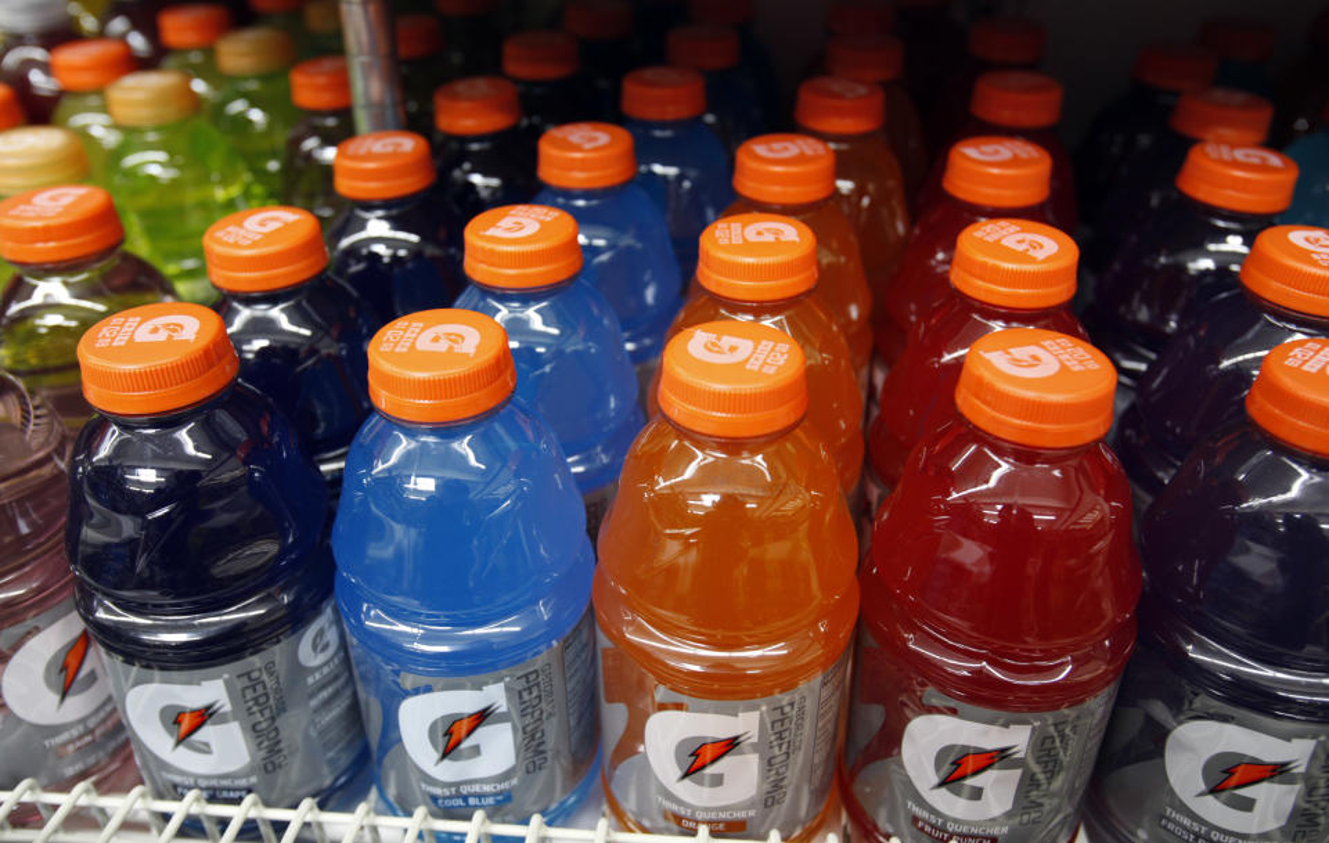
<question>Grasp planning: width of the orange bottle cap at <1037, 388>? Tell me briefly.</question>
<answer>The breadth of the orange bottle cap at <1037, 388> is about 4.2 cm.</answer>
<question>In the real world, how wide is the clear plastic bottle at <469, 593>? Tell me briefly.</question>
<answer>The breadth of the clear plastic bottle at <469, 593> is about 7.9 cm.</answer>
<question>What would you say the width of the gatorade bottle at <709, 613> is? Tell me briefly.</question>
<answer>The real width of the gatorade bottle at <709, 613> is roughly 7.7 cm.</answer>
